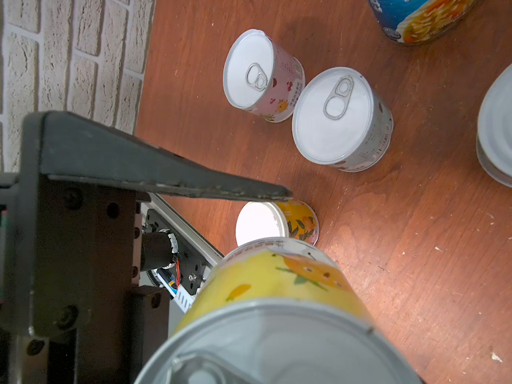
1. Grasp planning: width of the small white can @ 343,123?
around 90 mm
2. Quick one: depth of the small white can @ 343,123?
around 210 mm
